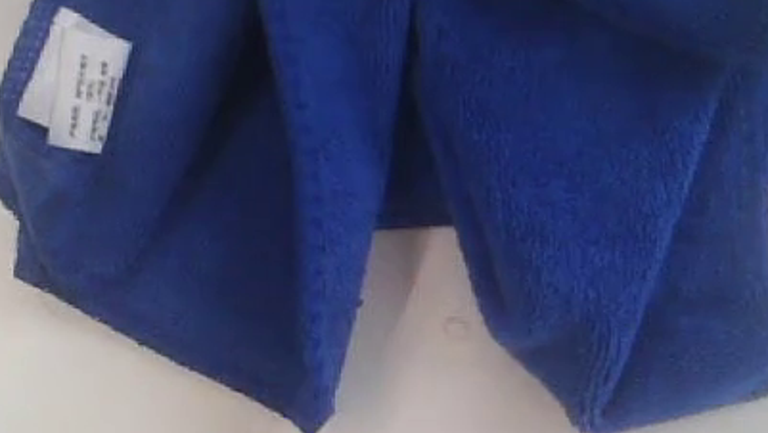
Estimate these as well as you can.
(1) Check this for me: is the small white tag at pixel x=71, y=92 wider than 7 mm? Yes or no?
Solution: Yes
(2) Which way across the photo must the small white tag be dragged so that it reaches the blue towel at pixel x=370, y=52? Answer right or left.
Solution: right
